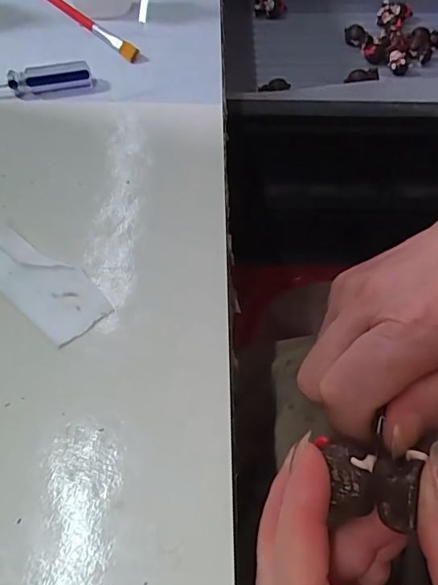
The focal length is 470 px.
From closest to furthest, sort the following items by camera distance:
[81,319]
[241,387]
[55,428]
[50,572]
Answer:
[50,572] → [55,428] → [81,319] → [241,387]

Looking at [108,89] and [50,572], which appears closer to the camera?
[50,572]

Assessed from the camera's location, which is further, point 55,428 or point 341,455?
point 55,428

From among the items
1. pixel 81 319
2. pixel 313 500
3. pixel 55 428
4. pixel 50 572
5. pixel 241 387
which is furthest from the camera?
pixel 241 387

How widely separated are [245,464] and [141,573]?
0.152m

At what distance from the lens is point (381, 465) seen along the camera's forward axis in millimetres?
160

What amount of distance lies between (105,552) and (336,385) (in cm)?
10.6

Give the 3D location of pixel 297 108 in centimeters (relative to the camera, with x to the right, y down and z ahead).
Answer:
(7.0, -16.3, 42.0)

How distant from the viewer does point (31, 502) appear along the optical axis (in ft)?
0.599

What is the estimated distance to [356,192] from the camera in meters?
0.513

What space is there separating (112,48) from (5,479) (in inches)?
11.19

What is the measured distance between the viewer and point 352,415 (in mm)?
169

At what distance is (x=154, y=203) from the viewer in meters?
0.282

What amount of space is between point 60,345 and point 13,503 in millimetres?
67

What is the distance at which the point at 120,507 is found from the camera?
0.182m

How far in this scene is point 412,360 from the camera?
168 mm

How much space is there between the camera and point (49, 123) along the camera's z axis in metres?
0.303

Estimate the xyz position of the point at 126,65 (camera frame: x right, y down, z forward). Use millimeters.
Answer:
(-64, -156, 325)

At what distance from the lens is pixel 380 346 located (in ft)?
0.561

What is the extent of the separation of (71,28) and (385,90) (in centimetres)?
28.7

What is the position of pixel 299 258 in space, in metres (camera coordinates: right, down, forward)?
(0.099, -0.041, 0.582)

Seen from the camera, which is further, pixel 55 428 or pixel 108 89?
pixel 108 89

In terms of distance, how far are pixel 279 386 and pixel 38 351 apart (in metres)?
0.191
